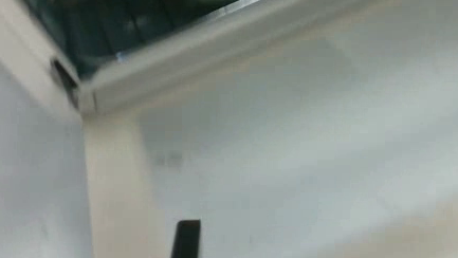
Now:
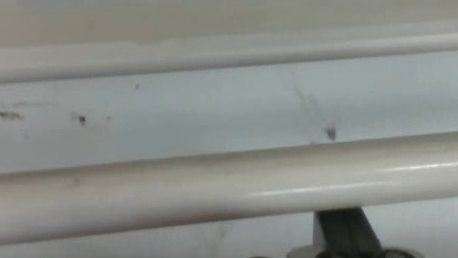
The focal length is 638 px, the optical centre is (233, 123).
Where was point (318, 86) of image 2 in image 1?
[399, 197]
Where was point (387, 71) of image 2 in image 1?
[452, 164]
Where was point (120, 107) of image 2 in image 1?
out of view
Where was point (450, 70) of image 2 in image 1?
out of view
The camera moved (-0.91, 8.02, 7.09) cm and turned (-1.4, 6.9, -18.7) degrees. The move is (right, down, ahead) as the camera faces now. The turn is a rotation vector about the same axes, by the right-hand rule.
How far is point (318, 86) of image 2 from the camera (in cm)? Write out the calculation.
Match in image 1: (399, 197)
Lens distortion: small
Corrected for the turn = (399, 197) rotated by (1.4, -6.9, 18.7) degrees = (291, 216)
Parallax in y = 216 − 86 = 130 px
Pixels from centre = 216 − 123 = 93 px
Depth = (focal length × move down − pixels from centre × move ahead) ÷ parallax = (638 × 8.02 − 93 × 7.09) ÷ 130 = (5116.76 − 659.37) ÷ 130 = 4457.39 ÷ 130 = 34.3 cm
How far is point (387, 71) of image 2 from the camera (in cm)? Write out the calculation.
Match in image 1: (452, 164)
Lens distortion: small
Corrected for the turn = (452, 164) rotated by (1.4, -6.9, 18.7) degrees = (349, 201)
Parallax in y = 201 − 71 = 130 px
Pixels from centre = 201 − 123 = 78 px
Depth = (focal length × move down − pixels from centre × move ahead) ÷ parallax = (638 × 8.02 − 78 × 7.09) ÷ 130 = (5116.76 − 553.02) ÷ 130 = 4563.74 ÷ 130 = 35.1 cm
